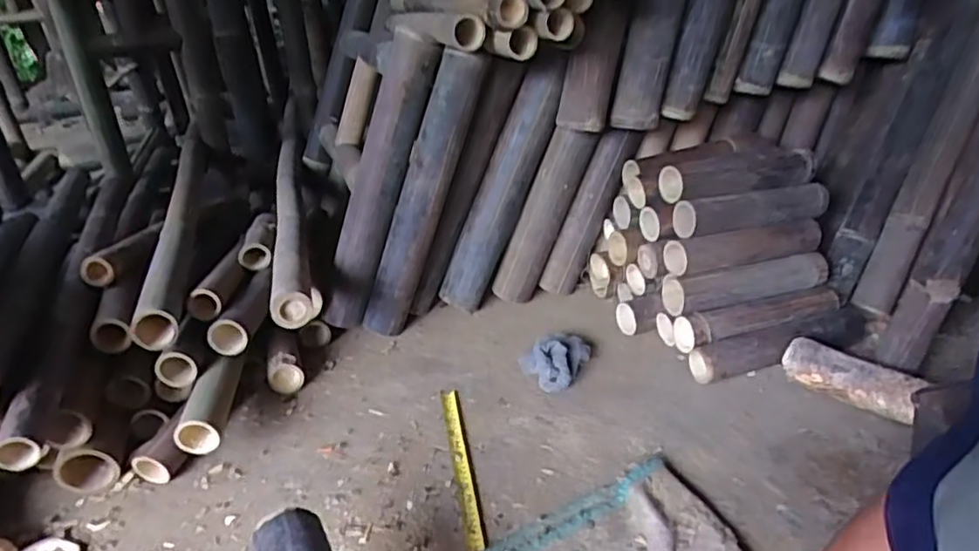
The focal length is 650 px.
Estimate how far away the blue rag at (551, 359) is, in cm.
101.8
